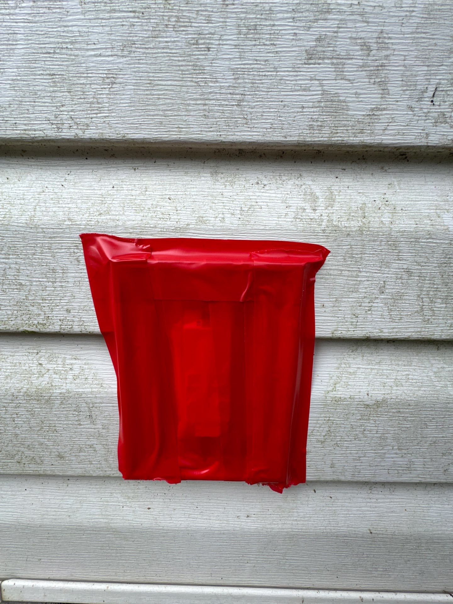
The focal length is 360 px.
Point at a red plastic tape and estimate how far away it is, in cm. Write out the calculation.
Location: (209, 355)
Opposite edges: (173, 238), (247, 481)
Apparent size = √((247 - 173)² + (481 - 238)²) = 254 px
Real size ≈ 18.0 cm
Depth = focal length · real size / apparent size = 360 · 18.0 / 254 = 25.5 cm
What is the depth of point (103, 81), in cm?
22.9
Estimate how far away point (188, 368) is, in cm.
25.9
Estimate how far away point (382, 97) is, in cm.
22.8
